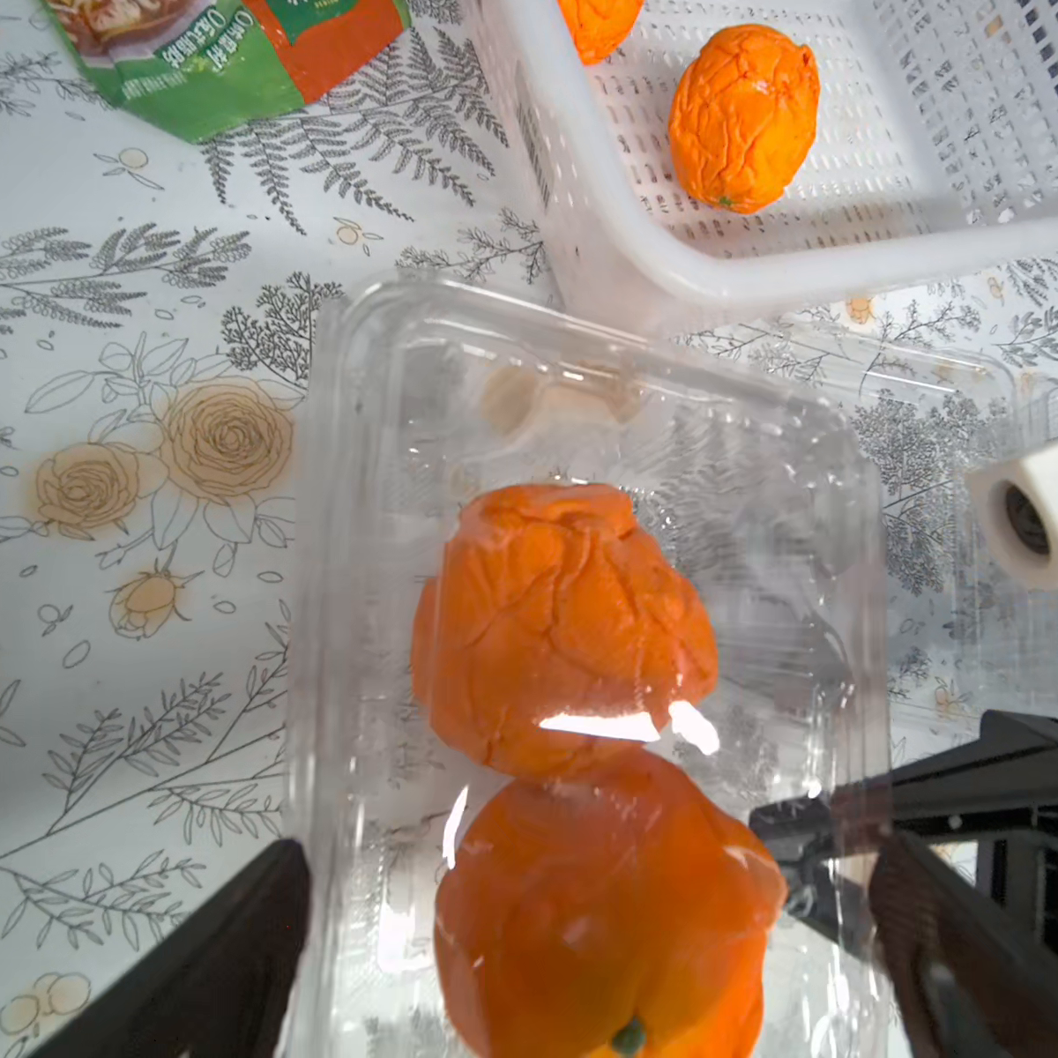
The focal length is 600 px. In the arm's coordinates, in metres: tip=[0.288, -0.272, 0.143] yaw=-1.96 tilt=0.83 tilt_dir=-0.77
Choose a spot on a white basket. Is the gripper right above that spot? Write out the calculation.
White basket: at (1002, 141)
Going straight down, the gripper lands at: (451, 783)
Error right in the picture ≈ 0.285 m
Error up in the picture ≈ 0.317 m
Picture right, in the arm's axes = (cos(yaw), sin(yaw)) = (cos(-1.96), sin(-1.96)) = (-0.379, -0.925)
Picture up, in the arm's axes = (-sin(yaw), cos(yaw)) = (0.925, -0.379)
Move = error right × picture right + error up × picture up = 0.285 × (-0.379, -0.925) + 0.317 × (0.925, -0.379) = (0.185, -0.384) m
Target = tip + move = (0.288, -0.272) + (0.185, -0.384) = (0.473, -0.656) m
Length of the move = √(0.185² + (-0.384)²) = 0.426 m
Lined up (within 0.02 m)? 0.426 ≥ 0.02, so no
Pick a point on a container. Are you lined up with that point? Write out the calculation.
Container: at (738, 465)
Going straight down, the gripper lands at: (451, 783)
Error right in the picture ≈ 0.126 m
Error up in the picture ≈ 0.126 m
Picture right, in the arm's axes = (cos(yaw), sin(yaw)) = (cos(-1.96), sin(-1.96)) = (-0.379, -0.925)
Picture up, in the arm's axes = (-sin(yaw), cos(yaw)) = (0.925, -0.379)
Move = error right × picture right + error up × picture up = 0.126 × (-0.379, -0.925) + 0.126 × (0.925, -0.379) = (0.069, -0.164) m
Target = tip + move = (0.288, -0.272) + (0.069, -0.164) = (0.357, -0.436) m
Length of the move = √(0.069² + (-0.164)²) = 0.178 m
Lined up (within 0.02 m)? 0.178 ≥ 0.02, so no
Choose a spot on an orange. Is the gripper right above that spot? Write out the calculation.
Orange: at (744, 108)
Going straight down, the gripper lands at: (451, 783)
Error right in the picture ≈ 0.094 m
Error up in the picture ≈ 0.247 m
Picture right, in the arm's axes = (cos(yaw), sin(yaw)) = (cos(-1.96), sin(-1.96)) = (-0.379, -0.925)
Picture up, in the arm's axes = (-sin(yaw), cos(yaw)) = (0.925, -0.379)
Move = error right × picture right + error up × picture up = 0.094 × (-0.379, -0.925) + 0.247 × (0.925, -0.379) = (0.193, -0.181) m
Target = tip + move = (0.288, -0.272) + (0.193, -0.181) = (0.481, -0.453) m
Length of the move = √(0.193² + (-0.181)²) = 0.265 m
Lined up (within 0.02 m)? 0.265 ≥ 0.02, so no
